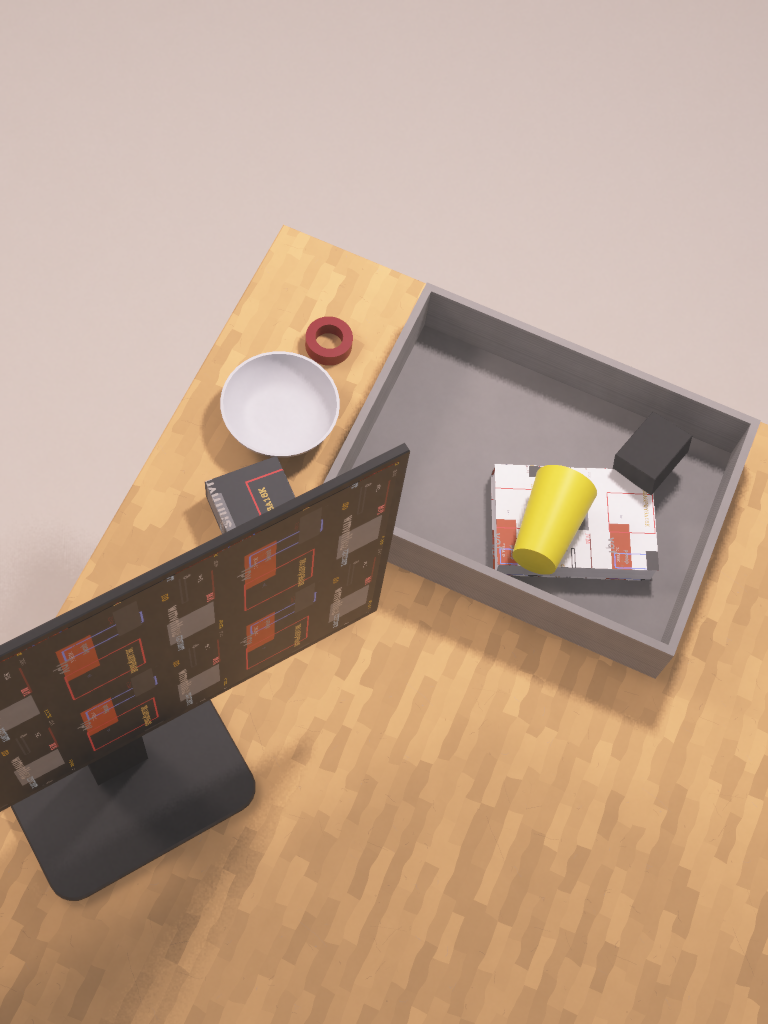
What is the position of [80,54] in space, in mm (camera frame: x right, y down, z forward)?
(-600, -905, 2828)

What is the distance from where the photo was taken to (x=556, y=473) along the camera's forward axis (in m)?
1.50

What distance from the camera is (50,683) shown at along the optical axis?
107.7cm

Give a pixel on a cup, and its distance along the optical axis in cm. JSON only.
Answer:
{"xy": [552, 517], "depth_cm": 147.4}

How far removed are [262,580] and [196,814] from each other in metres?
0.37

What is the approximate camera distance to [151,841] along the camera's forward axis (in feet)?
4.57

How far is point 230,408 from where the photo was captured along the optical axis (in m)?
1.59

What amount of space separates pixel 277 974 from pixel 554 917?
275 millimetres

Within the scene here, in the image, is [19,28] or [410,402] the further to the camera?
[19,28]

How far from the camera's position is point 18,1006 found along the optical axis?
4.367 feet

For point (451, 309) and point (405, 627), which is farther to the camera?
point (451, 309)

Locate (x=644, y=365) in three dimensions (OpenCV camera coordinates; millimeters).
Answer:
(480, -270, 2632)

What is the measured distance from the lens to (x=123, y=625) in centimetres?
105.8

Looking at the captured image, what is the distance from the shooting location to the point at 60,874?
4.506 ft

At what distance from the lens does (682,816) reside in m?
1.45

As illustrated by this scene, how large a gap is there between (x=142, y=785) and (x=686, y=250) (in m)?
1.74

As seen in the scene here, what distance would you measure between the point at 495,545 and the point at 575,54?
1708 mm

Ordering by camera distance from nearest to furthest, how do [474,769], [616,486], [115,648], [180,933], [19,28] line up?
[115,648]
[180,933]
[474,769]
[616,486]
[19,28]
